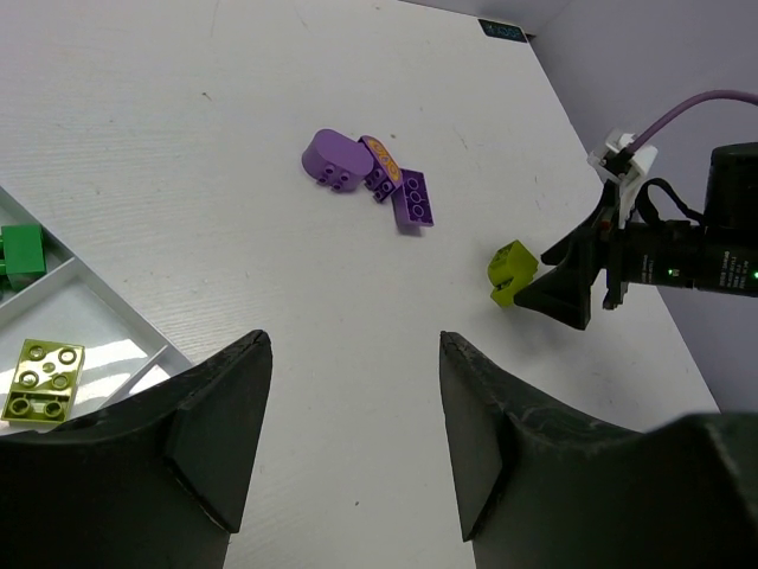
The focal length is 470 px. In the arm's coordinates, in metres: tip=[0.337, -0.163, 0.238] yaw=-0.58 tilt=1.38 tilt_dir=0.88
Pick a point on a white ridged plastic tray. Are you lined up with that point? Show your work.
White ridged plastic tray: at (69, 307)
Where the gripper would land, going straight down: (203, 437)
Gap right in the image ~ -0.102 m
Gap up in the image ~ 0.074 m
Image right, in the arm's axes = (cos(yaw), sin(yaw)) = (cos(-0.58), sin(-0.58)) = (0.836, -0.548)
Image up, in the arm's axes = (-sin(yaw), cos(yaw)) = (0.548, 0.836)
Move = gap right * image right + gap up * image up = -0.102 * (0.836, -0.548) + 0.074 * (0.548, 0.836) = (-0.045, 0.118) m
Target = tip + move = (0.337, -0.163) + (-0.045, 0.118) = (0.292, -0.045) m
Distance to move = sqrt((-0.045)**2 + 0.118**2) = 0.126 m
Lined up (within 0.02 m)? 0.126 >= 0.02, so no
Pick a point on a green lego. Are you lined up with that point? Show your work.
Green lego: at (512, 269)
Where the gripper would land, going straight down: (203, 437)
Gap right in the image ~ 0.285 m
Gap up in the image ~ 0.194 m
Image right, in the arm's axes = (cos(yaw), sin(yaw)) = (cos(-0.58), sin(-0.58)) = (0.836, -0.548)
Image up, in the arm's axes = (-sin(yaw), cos(yaw)) = (0.548, 0.836)
Move = gap right * image right + gap up * image up = 0.285 * (0.836, -0.548) + 0.194 * (0.548, 0.836) = (0.345, 0.006) m
Target = tip + move = (0.337, -0.163) + (0.345, 0.006) = (0.682, -0.157) m
Distance to move = sqrt(0.345**2 + 0.006**2) = 0.345 m
Lined up (within 0.02 m)? 0.345 >= 0.02, so no
